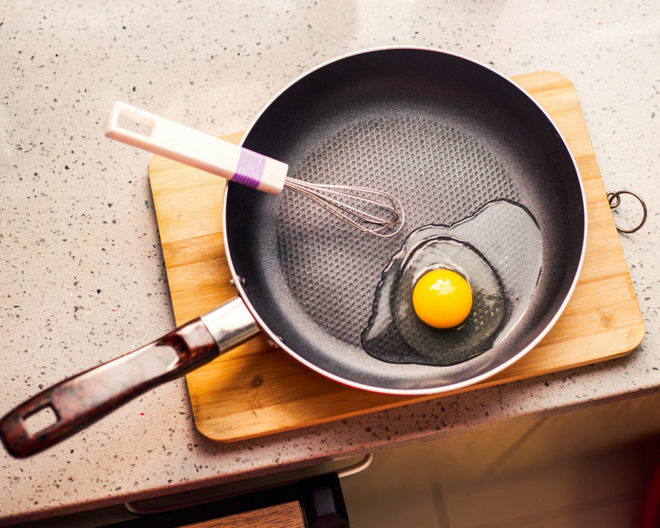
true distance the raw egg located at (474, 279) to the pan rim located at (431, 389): 4 in
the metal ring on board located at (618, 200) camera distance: 20 in
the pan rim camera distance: 18 in
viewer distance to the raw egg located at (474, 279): 20 in
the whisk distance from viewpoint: 18 in
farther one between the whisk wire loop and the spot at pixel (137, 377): The whisk wire loop
